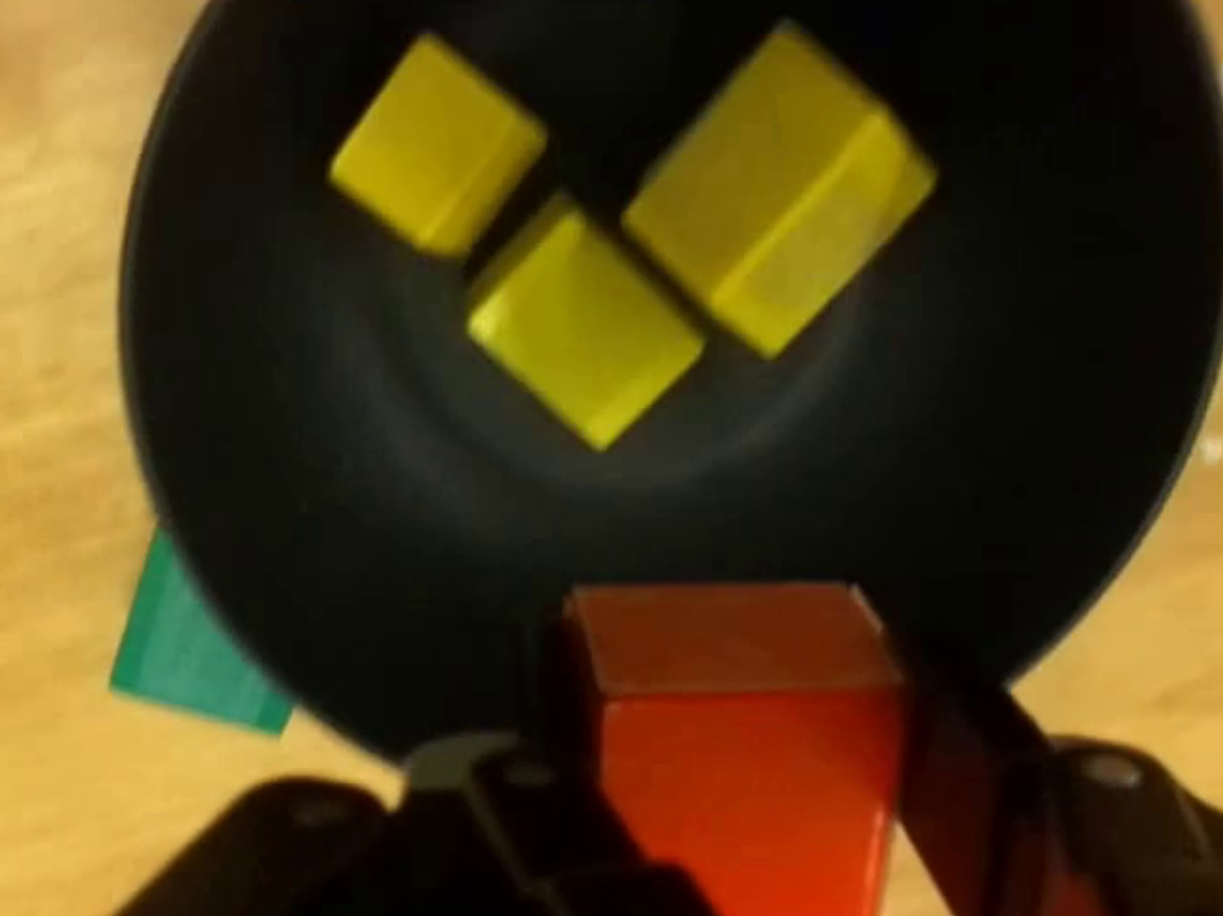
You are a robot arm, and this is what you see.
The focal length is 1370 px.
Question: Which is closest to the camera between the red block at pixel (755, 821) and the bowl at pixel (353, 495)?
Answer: The red block.

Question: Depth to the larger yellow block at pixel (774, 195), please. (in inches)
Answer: It's 8.9 inches away.

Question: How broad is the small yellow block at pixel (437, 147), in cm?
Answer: About 2.8 centimeters.

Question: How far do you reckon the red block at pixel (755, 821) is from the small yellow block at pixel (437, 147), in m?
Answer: That's roughly 0.131 meters.

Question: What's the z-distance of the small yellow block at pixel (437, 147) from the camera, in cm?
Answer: It's roughly 22.9 centimeters from the lens.

